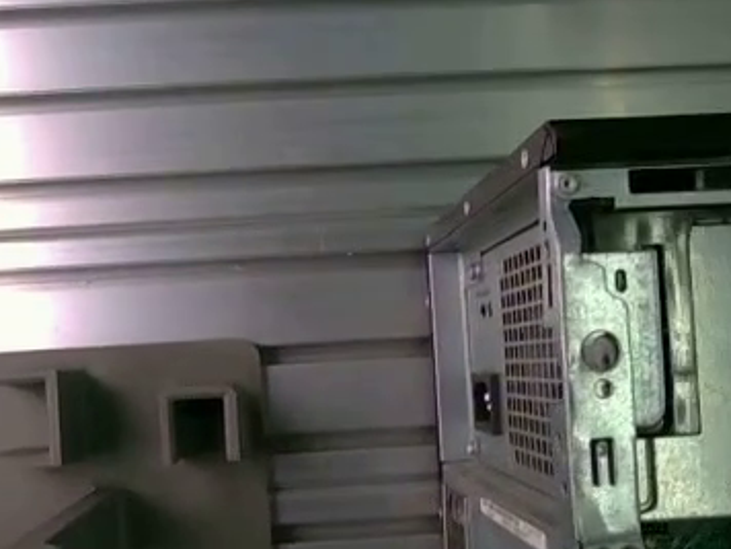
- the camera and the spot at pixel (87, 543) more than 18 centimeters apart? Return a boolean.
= True
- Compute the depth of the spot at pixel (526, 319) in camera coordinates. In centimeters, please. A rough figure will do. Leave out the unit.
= 27
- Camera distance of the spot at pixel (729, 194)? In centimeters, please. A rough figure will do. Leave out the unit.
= 21
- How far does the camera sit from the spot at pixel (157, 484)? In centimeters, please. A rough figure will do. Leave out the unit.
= 34
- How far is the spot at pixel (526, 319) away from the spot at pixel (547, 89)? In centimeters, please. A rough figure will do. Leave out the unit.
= 15
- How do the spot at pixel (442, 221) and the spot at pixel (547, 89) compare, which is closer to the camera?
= spot at pixel (442, 221)
